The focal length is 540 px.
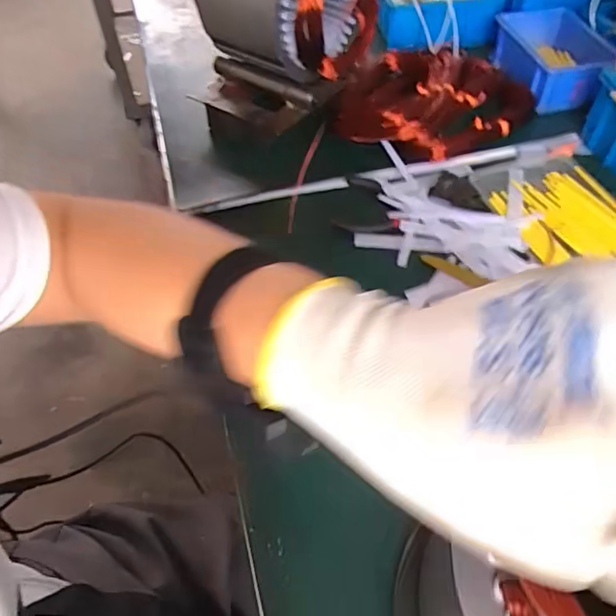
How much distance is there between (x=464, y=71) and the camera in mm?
605

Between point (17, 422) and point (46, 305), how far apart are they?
1.08m

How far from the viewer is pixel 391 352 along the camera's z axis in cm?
17.9

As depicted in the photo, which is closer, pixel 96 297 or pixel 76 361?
pixel 96 297

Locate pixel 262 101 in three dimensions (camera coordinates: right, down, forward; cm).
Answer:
(-5.1, -23.2, 60.5)

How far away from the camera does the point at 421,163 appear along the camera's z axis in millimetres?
568

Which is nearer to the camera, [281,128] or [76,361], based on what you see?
[281,128]

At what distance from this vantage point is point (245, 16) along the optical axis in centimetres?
54.1

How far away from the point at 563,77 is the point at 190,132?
0.42m

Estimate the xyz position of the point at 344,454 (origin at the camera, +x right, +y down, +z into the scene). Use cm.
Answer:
(1.3, 5.1, 18.8)

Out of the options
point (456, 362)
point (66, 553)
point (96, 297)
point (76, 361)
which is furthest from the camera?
point (76, 361)

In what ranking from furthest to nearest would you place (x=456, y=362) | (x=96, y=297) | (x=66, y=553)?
(x=66, y=553) → (x=96, y=297) → (x=456, y=362)

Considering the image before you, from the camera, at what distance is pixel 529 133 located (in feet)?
1.95

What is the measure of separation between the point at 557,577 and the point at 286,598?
8.64 inches

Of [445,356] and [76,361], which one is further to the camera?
[76,361]

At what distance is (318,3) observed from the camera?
513 millimetres

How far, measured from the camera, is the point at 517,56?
0.66 metres

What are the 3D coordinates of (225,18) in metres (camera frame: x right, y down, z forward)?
(-0.086, -0.301, 0.561)

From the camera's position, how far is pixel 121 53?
1700 mm

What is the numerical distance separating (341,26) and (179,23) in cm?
34.8

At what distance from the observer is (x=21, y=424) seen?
4.028 ft

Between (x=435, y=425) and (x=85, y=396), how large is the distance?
1.28 meters

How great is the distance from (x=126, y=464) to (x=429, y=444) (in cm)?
114.2
